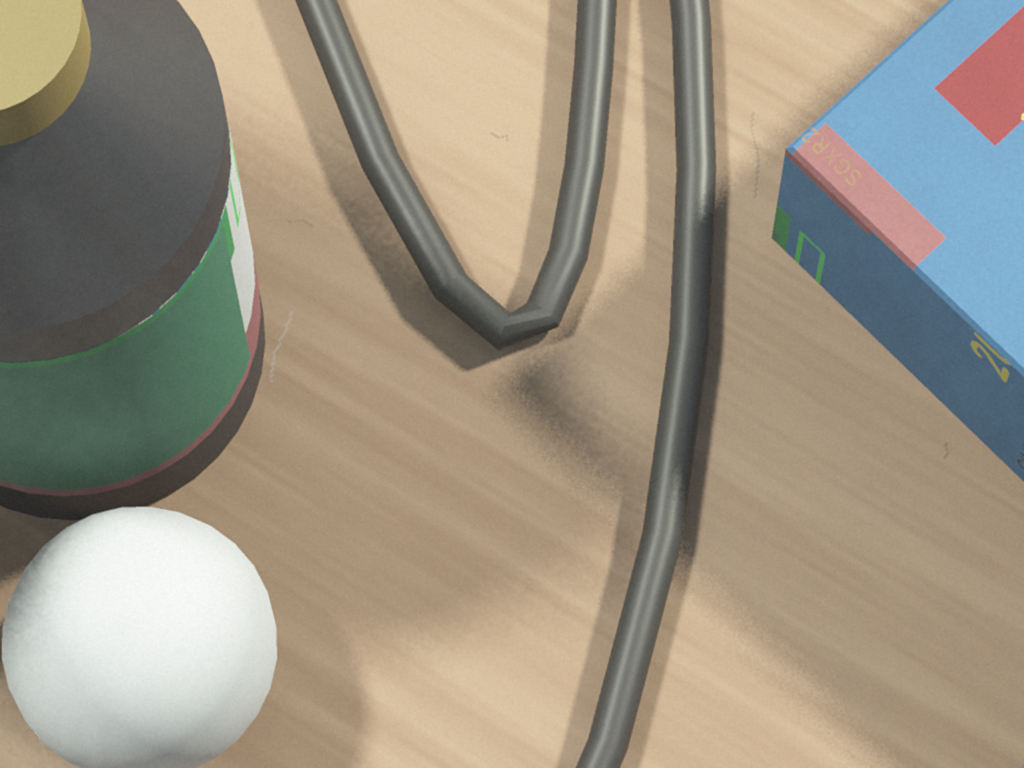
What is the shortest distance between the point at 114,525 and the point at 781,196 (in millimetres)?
125

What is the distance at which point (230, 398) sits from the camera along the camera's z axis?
0.70 metres

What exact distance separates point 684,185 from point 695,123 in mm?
11

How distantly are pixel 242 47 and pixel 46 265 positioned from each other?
0.448ft

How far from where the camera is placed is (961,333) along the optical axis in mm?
687

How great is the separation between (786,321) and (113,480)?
0.12 m

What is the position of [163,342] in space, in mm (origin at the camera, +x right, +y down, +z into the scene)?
(-53, -6, 651)

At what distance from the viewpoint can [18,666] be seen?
2.217ft

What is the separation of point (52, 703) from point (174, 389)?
0.05 metres

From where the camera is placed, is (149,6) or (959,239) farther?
(959,239)

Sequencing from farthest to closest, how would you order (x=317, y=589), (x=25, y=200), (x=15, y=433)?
(x=317, y=589) → (x=15, y=433) → (x=25, y=200)

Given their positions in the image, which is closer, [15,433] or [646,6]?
[15,433]

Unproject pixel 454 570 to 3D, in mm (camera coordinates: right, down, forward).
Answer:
(-10, 31, 715)

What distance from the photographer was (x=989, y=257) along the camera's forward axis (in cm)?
68.4

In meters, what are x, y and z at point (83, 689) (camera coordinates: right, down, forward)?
(-0.067, 0.048, 0.668)

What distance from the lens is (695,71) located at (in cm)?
73.4

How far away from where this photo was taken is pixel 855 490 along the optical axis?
2.357 ft

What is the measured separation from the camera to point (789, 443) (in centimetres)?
72.1

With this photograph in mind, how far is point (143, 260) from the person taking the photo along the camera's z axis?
0.62m

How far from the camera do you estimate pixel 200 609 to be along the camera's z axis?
670mm

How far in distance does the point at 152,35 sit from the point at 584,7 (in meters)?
0.13

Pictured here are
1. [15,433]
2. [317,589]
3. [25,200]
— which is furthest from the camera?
[317,589]
